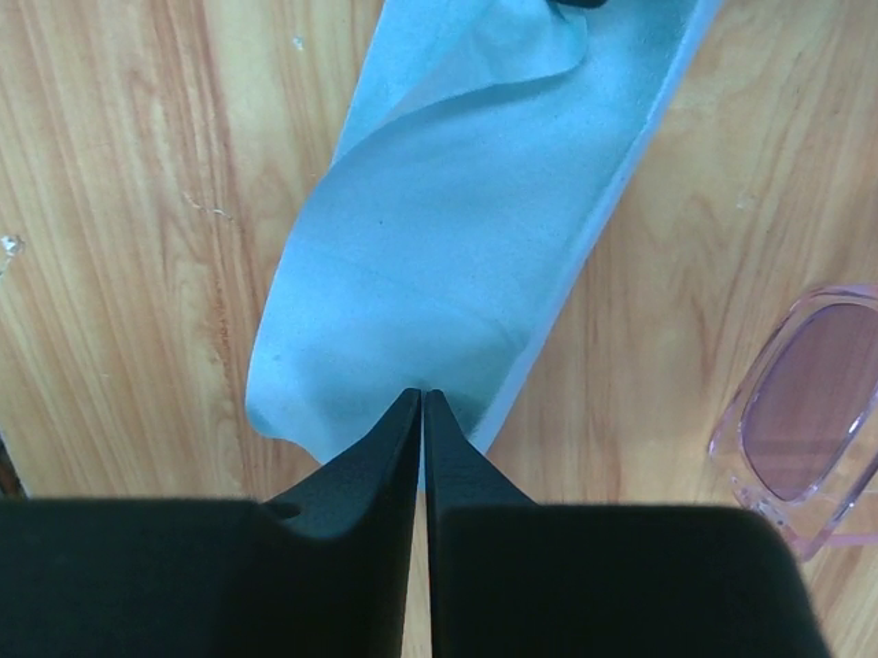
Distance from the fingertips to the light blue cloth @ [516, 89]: three inches.
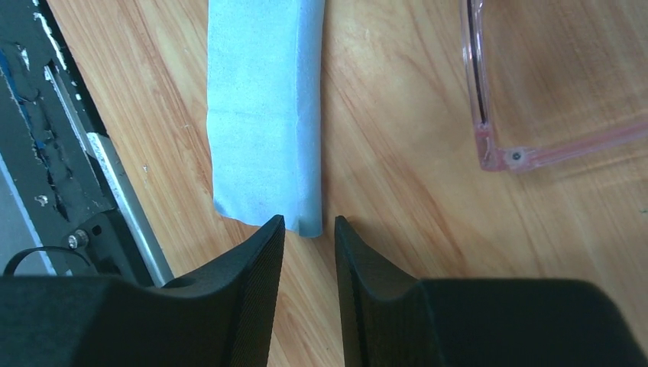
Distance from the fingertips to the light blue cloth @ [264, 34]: four inches.
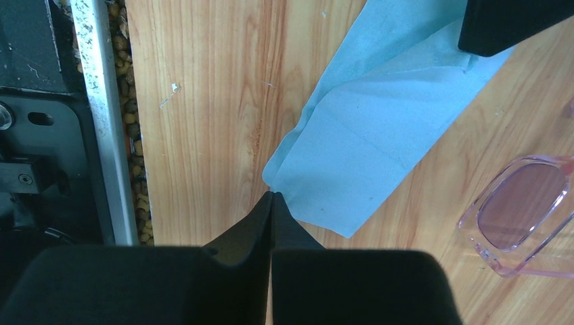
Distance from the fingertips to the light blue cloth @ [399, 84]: three inches.
